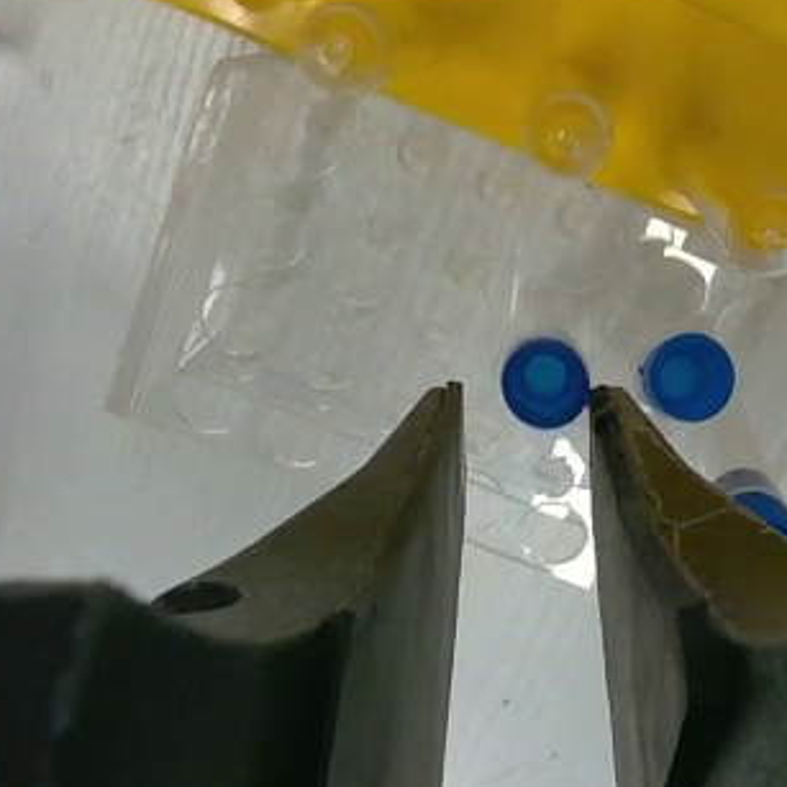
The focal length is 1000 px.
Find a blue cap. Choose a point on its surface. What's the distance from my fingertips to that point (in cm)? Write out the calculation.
Where the fingertips would meet: at (528, 406), depth ≈ 14.9 cm
Blue cap: at (685, 367), depth ≈ 14.6 cm
Ahead = object depth − fingertip depth = 14.6 − 14.9 = -0.3 cm
Right of the fingertips ≈ 2.3 cm
Down from the fingertips ≈ -0.6 cm
Distance = √(ahead² + right² + down²) = √((-0.3)² + 2.3² + (-0.6)²) = 2.4 cm
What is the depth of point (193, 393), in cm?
23.6
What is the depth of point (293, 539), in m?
0.089
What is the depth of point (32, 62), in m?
0.216
